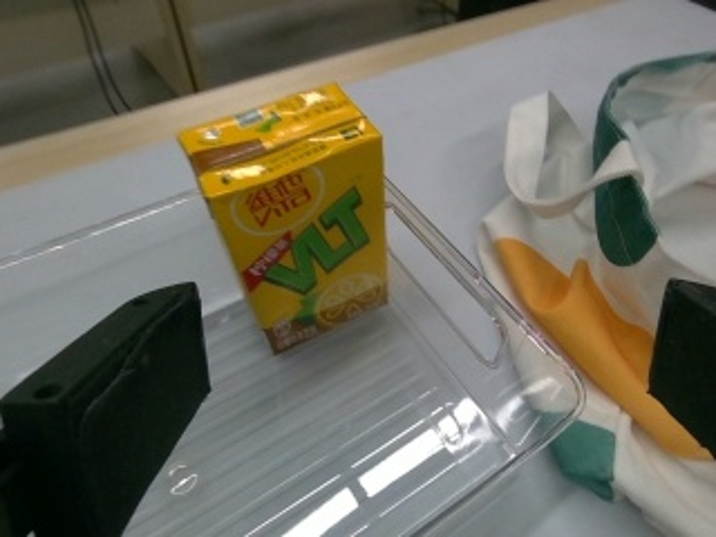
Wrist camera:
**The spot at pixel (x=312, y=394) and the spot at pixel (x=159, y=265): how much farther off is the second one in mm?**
Approximately 53 millimeters

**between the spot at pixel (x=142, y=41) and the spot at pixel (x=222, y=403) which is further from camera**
The spot at pixel (x=142, y=41)

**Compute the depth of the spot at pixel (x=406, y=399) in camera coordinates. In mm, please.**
Approximately 230 millimeters

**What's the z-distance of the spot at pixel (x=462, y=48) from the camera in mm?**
Approximately 463 millimeters

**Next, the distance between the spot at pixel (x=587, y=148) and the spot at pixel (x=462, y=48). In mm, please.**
Approximately 208 millimeters

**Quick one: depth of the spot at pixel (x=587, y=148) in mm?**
Approximately 311 millimeters

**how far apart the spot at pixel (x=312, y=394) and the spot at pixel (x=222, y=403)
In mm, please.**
Approximately 41 millimeters

